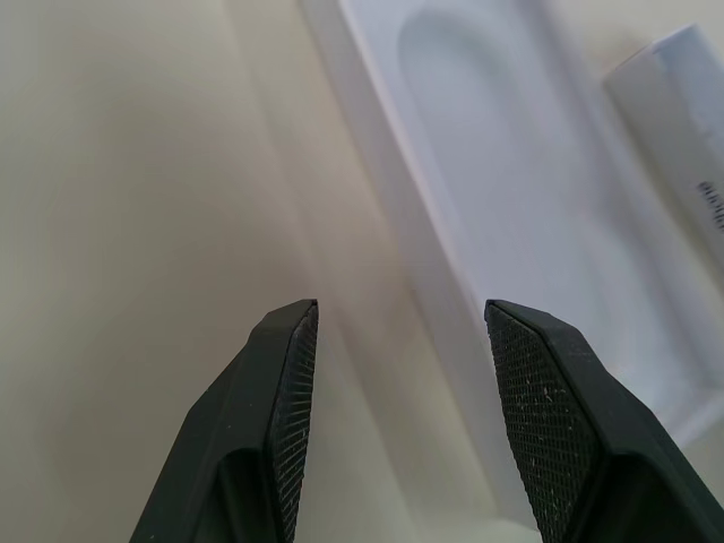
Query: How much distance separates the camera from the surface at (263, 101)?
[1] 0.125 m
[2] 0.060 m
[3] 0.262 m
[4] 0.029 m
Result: 1
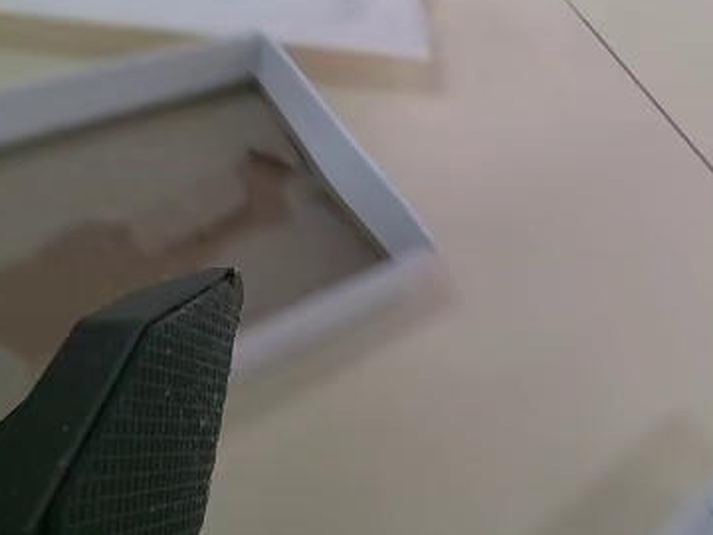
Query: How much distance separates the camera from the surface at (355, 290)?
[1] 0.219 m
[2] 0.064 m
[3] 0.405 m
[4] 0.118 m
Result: 1
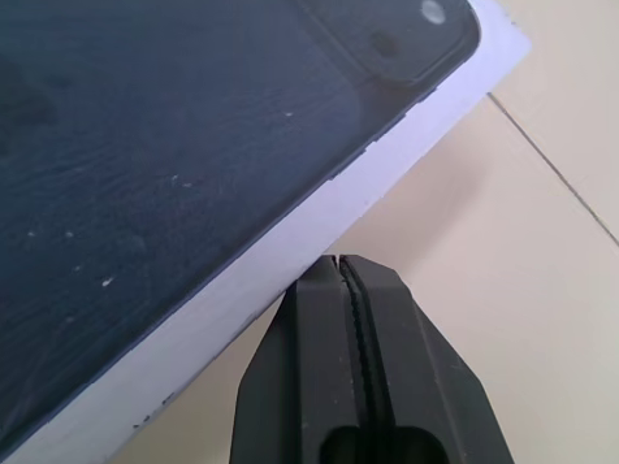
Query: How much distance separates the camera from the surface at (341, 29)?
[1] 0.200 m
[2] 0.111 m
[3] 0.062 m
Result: 2
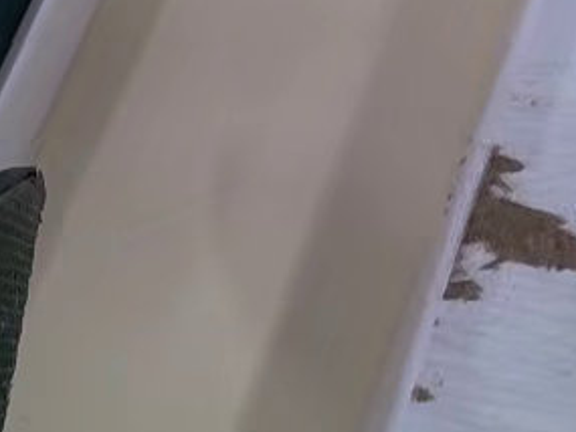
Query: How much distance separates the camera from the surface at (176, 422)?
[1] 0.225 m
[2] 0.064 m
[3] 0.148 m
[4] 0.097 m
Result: 3
